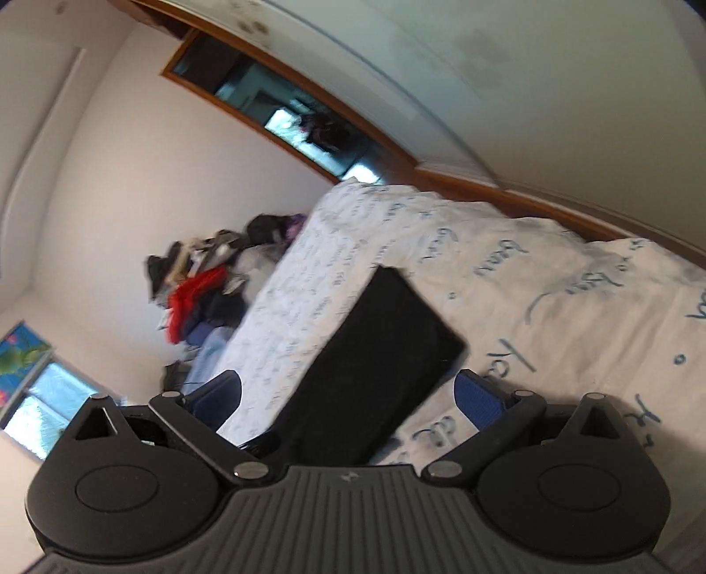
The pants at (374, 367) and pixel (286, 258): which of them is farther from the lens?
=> Pixel (286, 258).
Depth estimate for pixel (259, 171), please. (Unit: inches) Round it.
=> About 97 in.
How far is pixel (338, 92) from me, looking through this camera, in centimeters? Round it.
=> About 124 cm.
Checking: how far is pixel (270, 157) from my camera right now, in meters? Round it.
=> About 2.44 m.
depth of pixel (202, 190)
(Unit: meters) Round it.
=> About 2.41 m.
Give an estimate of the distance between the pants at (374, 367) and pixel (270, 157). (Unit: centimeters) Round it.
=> About 258 cm.
